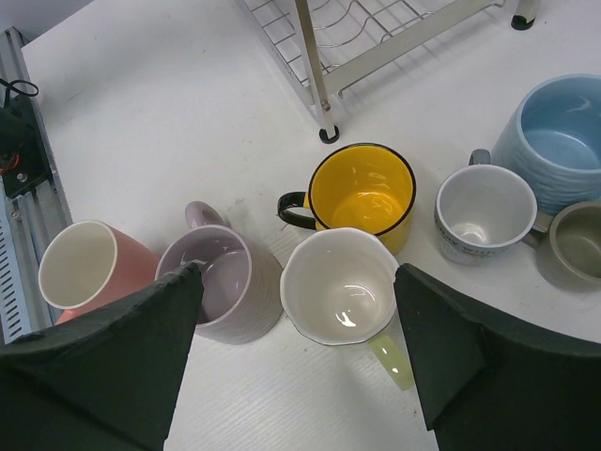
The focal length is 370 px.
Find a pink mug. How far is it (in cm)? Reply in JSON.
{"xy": [92, 265], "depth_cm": 36.9}
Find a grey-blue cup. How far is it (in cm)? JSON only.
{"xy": [549, 141], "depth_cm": 34.7}
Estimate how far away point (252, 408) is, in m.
0.338
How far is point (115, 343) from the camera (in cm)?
8.1
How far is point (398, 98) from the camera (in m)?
0.427
